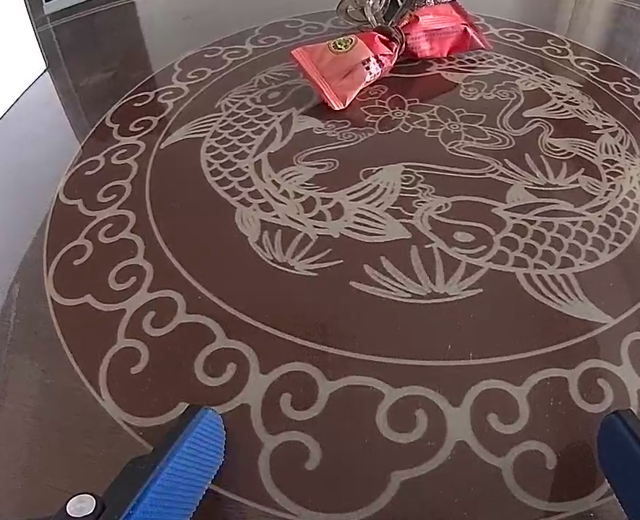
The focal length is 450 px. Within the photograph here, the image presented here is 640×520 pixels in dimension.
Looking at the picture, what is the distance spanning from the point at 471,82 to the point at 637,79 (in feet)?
0.421

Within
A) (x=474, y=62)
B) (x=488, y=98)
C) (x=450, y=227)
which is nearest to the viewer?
(x=450, y=227)

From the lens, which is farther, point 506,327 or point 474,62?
point 474,62

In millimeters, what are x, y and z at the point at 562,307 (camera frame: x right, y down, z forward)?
(78, 15, 129)

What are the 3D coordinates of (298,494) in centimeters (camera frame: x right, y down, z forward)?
(-0.8, 6.0, 10.5)

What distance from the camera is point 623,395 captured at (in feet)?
0.350

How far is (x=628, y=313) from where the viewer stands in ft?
0.405

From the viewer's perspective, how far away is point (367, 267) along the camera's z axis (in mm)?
147

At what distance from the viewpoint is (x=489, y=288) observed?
136mm

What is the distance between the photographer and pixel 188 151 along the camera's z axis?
199 mm

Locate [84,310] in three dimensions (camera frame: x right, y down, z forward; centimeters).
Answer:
(-8.9, 1.7, 14.9)

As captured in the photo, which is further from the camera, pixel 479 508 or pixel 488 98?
pixel 488 98

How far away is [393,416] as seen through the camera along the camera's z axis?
0.115 m

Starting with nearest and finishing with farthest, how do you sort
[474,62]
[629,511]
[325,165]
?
[629,511] → [325,165] → [474,62]

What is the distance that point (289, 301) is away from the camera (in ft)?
0.465

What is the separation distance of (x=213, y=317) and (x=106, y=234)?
2.74 inches

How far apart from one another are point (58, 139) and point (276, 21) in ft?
0.560

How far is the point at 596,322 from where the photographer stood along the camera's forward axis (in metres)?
0.124

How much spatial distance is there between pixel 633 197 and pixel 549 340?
3.54 inches

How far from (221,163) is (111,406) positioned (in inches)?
4.36

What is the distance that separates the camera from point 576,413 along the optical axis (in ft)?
0.349

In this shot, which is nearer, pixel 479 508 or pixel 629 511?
pixel 629 511

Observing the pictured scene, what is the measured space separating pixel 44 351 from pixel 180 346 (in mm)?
59
